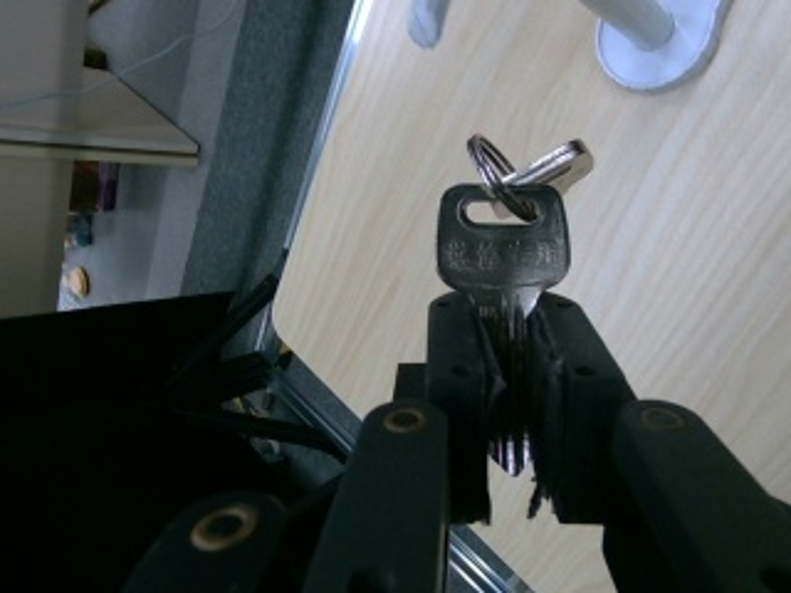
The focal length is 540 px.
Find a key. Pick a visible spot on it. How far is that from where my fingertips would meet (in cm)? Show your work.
Where the fingertips would meet: pixel (506, 327), depth: about 11.2 cm
Key: pixel (503, 263), depth: about 9.8 cm
Forward = object depth - fingertip depth = 9.8 - 11.2 = -1.4 cm
Right of the fingertips: about -0.2 cm
Down from the fingertips: about -1.3 cm
Distance = sqrt(forward^2 + right^2 + down^2) = sqrt((-1.4)^2 + (-0.2)^2 + (-1.3)^2) = 1.9 cm
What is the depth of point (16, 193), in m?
1.179
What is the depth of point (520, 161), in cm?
33.0
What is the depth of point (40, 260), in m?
1.291
